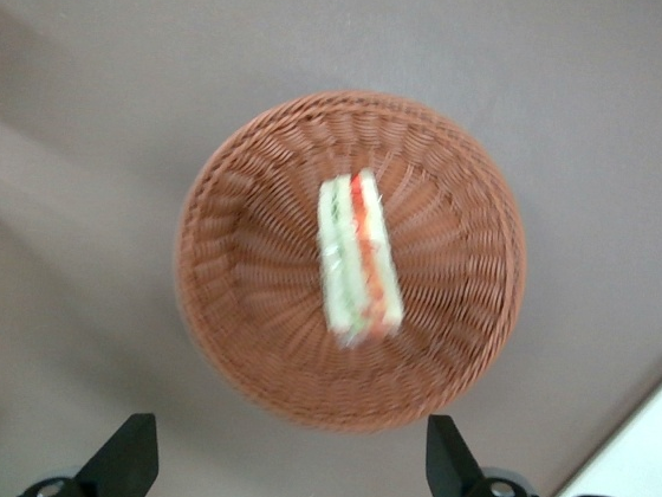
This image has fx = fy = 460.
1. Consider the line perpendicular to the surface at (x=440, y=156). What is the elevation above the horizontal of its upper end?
Approx. 32 deg.
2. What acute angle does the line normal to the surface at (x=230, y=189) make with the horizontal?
Approx. 29 deg.
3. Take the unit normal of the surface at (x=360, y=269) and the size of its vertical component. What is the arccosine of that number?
Approx. 51 deg.
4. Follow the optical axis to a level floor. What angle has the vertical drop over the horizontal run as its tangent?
Approx. 78 deg.
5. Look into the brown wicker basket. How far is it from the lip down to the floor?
Approx. 4.4 cm.
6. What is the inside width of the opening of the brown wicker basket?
Approx. 27.4 cm.
